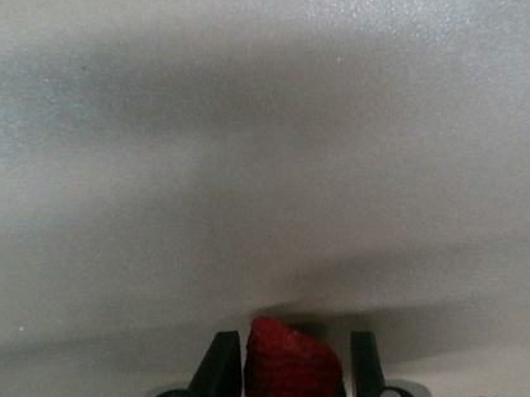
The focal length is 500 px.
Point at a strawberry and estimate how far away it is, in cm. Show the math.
Location: (294, 384)
Edge pixels: (244, 382), (342, 382)
Apparent size = 342 - 244 = 98 px
Actual size ≈ 2.9 cm
Distance = focal length × actual size / apparent size = 500 × 2.9 / 98 = 14.8 cm
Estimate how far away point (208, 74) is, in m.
0.145
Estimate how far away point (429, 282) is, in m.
0.163
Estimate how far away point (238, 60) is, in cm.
14.4
